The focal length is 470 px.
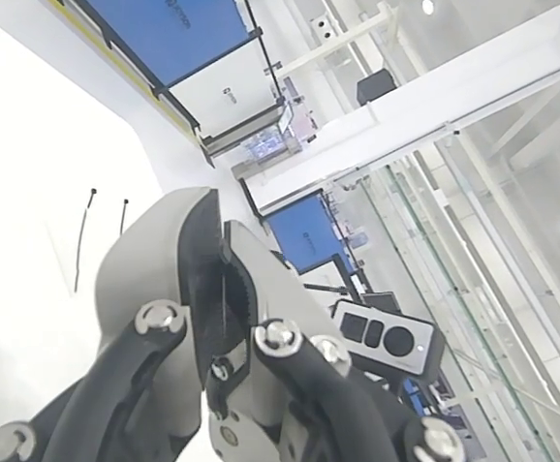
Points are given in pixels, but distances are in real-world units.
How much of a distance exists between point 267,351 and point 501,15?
480.6 centimetres

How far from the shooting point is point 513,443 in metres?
5.49

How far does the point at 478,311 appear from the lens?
219.87 inches

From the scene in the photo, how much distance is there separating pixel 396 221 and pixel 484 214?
0.96 m

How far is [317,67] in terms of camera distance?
535.7cm

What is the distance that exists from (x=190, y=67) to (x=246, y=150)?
141.2cm

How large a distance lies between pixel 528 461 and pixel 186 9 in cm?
595.6

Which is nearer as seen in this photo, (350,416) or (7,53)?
(350,416)

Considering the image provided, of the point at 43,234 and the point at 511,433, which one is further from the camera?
the point at 511,433

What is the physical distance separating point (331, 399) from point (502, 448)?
6.46 meters

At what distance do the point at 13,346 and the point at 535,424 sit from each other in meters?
6.30

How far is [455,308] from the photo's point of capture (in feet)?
18.47

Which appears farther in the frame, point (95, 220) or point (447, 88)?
point (447, 88)

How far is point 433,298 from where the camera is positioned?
5690mm

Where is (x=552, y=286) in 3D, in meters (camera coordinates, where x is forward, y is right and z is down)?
(5.092, 2.862, 0.575)

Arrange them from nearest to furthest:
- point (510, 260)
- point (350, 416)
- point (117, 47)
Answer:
1. point (350, 416)
2. point (117, 47)
3. point (510, 260)

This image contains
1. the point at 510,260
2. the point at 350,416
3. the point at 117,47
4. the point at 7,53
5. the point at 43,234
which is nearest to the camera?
the point at 350,416

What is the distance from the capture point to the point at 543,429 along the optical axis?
534.3cm

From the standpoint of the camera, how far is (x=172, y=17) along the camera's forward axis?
96.98 inches

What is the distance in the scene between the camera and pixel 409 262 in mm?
5742

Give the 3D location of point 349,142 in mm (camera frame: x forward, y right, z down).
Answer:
(3746, 566, -740)

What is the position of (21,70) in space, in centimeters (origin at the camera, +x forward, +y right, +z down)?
(43.6, -28.1, -17.5)

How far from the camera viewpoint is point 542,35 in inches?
126.90
